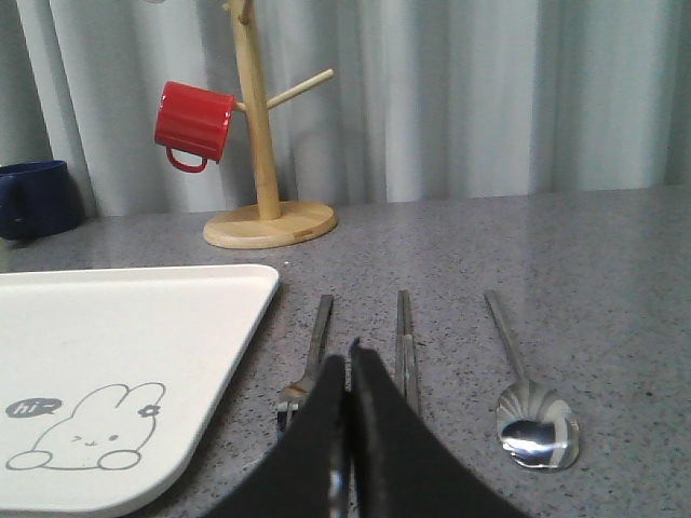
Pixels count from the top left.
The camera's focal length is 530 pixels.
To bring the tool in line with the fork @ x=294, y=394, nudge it left.
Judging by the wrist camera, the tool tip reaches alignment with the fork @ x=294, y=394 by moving down.
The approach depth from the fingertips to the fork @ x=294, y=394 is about 0.136 m.
